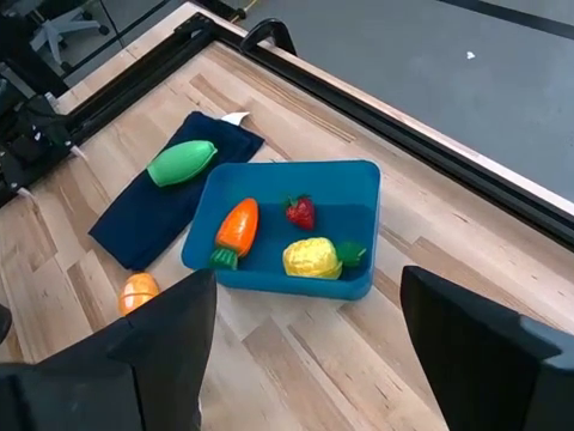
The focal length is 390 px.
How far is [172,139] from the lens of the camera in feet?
1.840

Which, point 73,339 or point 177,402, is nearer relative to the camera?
point 177,402

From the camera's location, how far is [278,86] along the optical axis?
576mm

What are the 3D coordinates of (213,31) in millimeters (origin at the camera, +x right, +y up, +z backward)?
(-132, 329, -689)

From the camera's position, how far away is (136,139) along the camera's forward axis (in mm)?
611

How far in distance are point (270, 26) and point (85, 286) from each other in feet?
1.525

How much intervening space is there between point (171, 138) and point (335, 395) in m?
0.410

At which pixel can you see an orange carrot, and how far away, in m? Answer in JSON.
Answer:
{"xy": [237, 228], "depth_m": 0.419}

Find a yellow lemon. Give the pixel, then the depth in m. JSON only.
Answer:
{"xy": [310, 256], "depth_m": 0.360}

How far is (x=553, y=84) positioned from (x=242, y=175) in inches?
60.95

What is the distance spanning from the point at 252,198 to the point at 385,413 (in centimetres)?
25.7

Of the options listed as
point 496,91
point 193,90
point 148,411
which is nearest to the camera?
point 148,411

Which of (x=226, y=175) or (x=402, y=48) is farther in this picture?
(x=402, y=48)

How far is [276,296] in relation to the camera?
40.2 centimetres

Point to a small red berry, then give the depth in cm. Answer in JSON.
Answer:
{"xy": [300, 212], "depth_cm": 41.5}

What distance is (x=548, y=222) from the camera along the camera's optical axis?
13.92 inches

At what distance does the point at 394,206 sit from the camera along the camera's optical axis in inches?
16.49

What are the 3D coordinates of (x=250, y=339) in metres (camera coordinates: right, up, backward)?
(-0.037, -0.123, -0.386)

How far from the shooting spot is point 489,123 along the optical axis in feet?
4.812

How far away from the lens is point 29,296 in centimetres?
50.2
